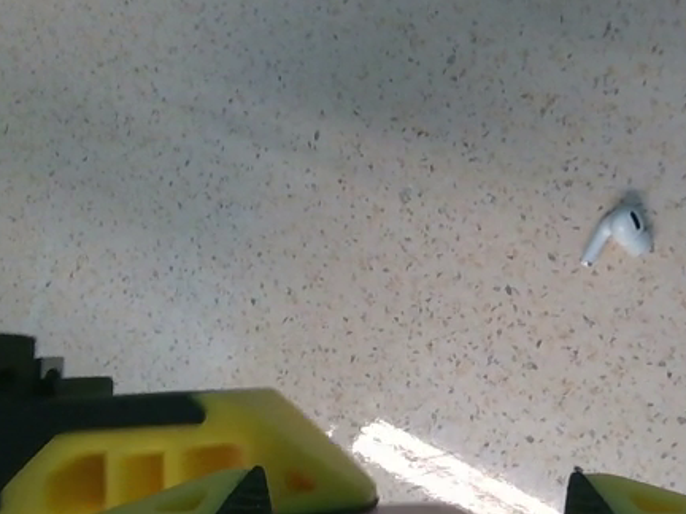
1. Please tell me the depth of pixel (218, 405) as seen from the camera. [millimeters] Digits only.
115
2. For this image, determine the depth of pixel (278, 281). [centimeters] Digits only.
36.7
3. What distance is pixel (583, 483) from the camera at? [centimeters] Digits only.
8.0
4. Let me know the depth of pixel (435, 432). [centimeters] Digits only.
32.1
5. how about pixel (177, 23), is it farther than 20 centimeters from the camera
yes
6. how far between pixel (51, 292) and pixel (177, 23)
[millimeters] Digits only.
213
